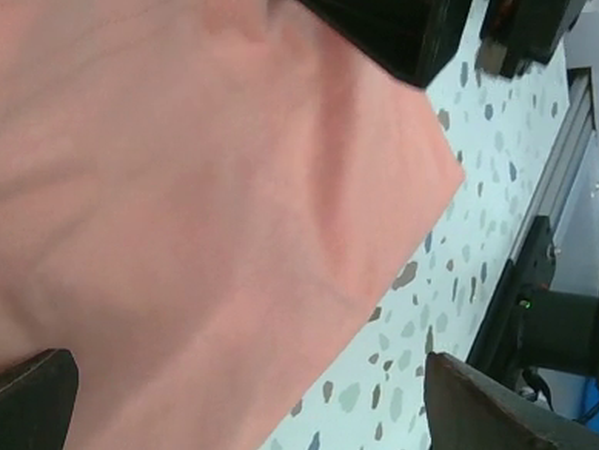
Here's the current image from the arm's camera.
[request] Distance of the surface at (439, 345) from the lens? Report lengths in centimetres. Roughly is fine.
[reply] Roughly 39 centimetres from the viewpoint.
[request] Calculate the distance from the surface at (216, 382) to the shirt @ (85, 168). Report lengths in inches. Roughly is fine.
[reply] That's roughly 3 inches.
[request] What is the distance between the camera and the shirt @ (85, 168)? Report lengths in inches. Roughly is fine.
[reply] I'd estimate 6 inches.
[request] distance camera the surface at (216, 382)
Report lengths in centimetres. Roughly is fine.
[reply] Roughly 19 centimetres.
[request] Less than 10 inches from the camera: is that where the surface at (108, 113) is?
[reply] Yes
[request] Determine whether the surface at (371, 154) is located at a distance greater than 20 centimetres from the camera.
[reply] Yes
